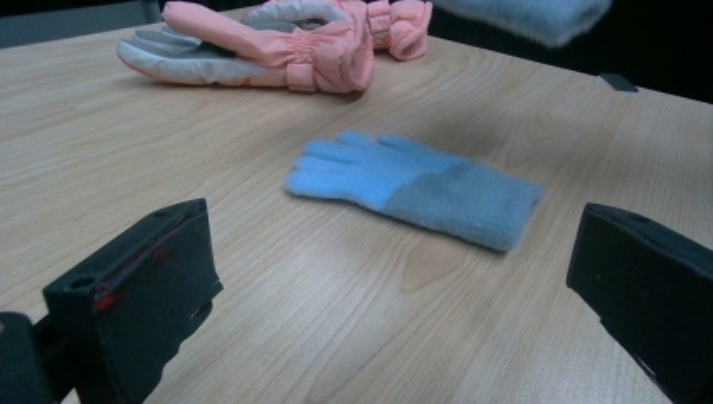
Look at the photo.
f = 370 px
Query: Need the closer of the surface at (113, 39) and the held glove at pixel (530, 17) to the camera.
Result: Looks like the held glove at pixel (530, 17).
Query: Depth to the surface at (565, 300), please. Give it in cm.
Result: Roughly 15.7 cm.
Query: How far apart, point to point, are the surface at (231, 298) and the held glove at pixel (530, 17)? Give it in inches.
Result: Straight line: 7.5 in.
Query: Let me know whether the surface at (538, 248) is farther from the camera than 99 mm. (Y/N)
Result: Y
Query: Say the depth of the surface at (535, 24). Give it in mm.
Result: It's about 178 mm away.
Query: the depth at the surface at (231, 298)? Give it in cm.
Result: About 15.0 cm.
